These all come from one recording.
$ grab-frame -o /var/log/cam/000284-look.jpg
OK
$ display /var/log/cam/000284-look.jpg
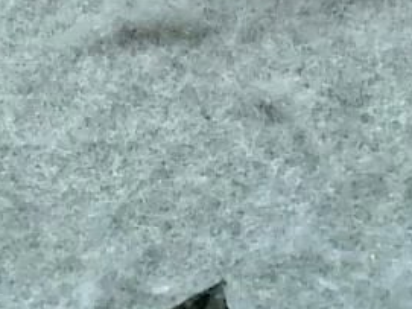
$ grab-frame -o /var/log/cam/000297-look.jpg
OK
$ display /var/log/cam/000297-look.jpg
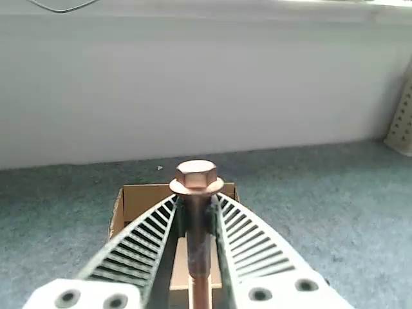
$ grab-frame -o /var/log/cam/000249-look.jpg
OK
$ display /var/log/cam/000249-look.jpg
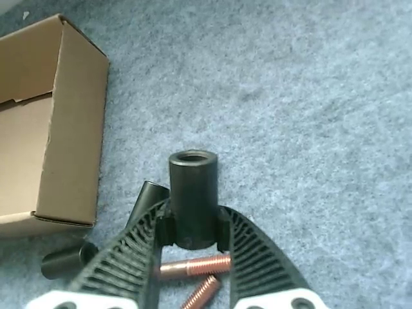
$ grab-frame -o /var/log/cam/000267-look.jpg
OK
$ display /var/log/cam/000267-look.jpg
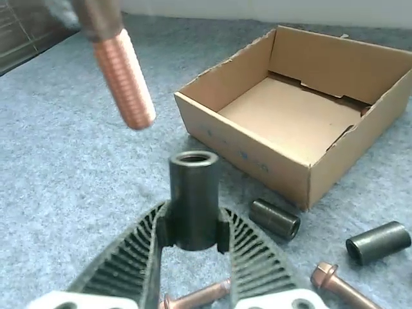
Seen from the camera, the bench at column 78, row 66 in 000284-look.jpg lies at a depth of 6 in.
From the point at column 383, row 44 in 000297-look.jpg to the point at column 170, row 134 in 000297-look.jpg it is 17 in.
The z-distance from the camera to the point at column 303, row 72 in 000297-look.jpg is 21 in.
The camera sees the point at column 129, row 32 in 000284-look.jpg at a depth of 6 in.
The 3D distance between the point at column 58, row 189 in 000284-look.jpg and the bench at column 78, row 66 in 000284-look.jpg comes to 1 in.
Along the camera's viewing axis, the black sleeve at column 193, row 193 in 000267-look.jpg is 4 in out.
